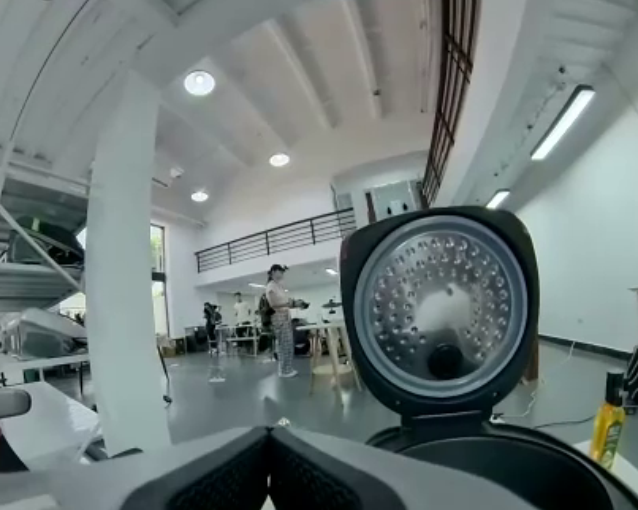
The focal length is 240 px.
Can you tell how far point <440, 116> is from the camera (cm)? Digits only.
353.8
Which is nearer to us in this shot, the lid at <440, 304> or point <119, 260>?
lid at <440, 304>
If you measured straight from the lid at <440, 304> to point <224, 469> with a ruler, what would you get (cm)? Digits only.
30.9
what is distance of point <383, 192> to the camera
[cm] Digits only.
645.4
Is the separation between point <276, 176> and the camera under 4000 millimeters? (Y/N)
N.
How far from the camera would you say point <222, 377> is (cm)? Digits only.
306.3
